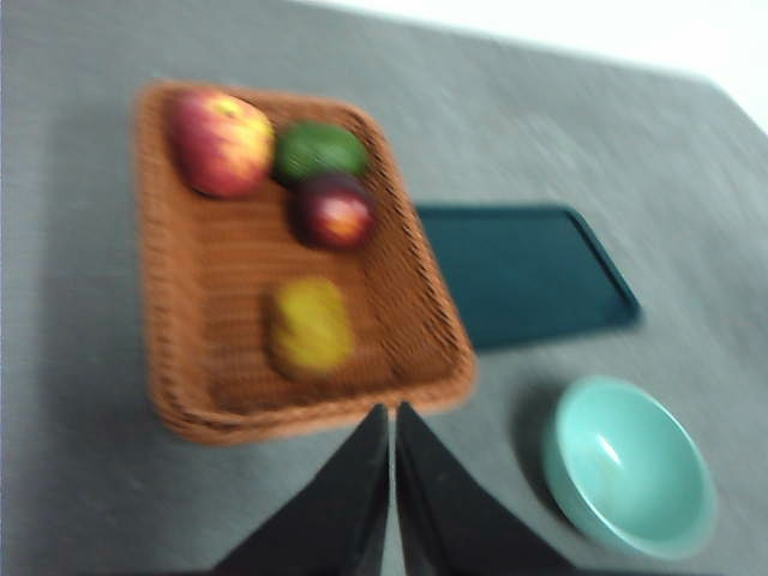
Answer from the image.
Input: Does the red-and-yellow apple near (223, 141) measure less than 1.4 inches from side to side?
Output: No
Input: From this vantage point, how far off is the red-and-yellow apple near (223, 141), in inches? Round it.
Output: 15 inches
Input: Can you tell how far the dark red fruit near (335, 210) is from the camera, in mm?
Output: 404 millimetres
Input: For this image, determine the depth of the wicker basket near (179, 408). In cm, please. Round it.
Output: 28 centimetres
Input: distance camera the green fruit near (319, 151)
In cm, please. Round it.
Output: 44 centimetres
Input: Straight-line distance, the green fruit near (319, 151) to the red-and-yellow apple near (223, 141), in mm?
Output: 78 millimetres
